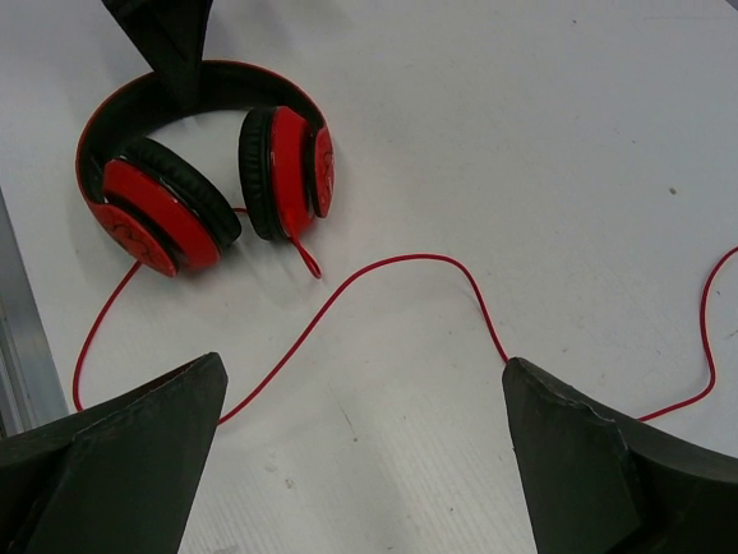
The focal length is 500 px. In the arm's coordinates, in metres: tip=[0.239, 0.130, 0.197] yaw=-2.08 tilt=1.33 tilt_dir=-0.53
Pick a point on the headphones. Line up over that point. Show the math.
Headphones: pixel (254, 87)
Going straight down, the gripper lands at: (353, 464)
Offset right in the image ≈ -0.090 m
Offset up in the image ≈ 0.286 m
Image right, in the arm's axes = (cos(yaw), sin(yaw)) = (cos(-2.08), sin(-2.08)) = (-0.487, -0.873)
Image up, in the arm's axes = (-sin(yaw), cos(yaw)) = (0.873, -0.487)
Move = offset right * image right + offset up * image up = -0.090 * (-0.487, -0.873) + 0.286 * (0.873, -0.487) = (0.294, -0.061) m
New position = tip + move = (0.239, 0.130) + (0.294, -0.061) = (0.533, 0.069) m
Length of the move = sqrt(0.294^2 + (-0.061)^2) = 0.300 m
Lined up before moving (within 0.02 m)? 0.300 >= 0.02, so no
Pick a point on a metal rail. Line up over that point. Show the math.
Metal rail: pixel (1, 321)
Going straight down, the gripper lands at: (353, 464)
Offset right in the image ≈ -0.244 m
Offset up in the image ≈ 0.090 m
Image right, in the arm's axes = (cos(yaw), sin(yaw)) = (cos(-2.08), sin(-2.08)) = (-0.487, -0.873)
Image up, in the arm's axes = (-sin(yaw), cos(yaw)) = (0.873, -0.487)
Move = offset right * image right + offset up * image up = -0.244 * (-0.487, -0.873) + 0.090 * (0.873, -0.487) = (0.197, 0.169) m
New position = tip + move = (0.239, 0.130) + (0.197, 0.169) = (0.436, 0.299) m
Length of the move = sqrt(0.197^2 + 0.169^2) = 0.260 m
Lined up before moving (within 0.02 m)? 0.260 >= 0.02, so no
